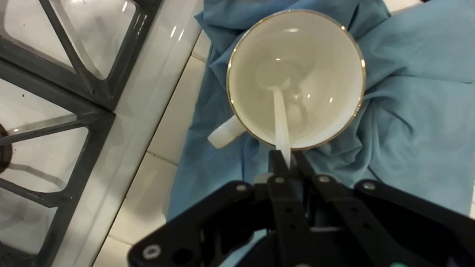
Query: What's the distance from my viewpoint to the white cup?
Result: 19.6 centimeters
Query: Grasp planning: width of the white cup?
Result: 9.3 centimeters
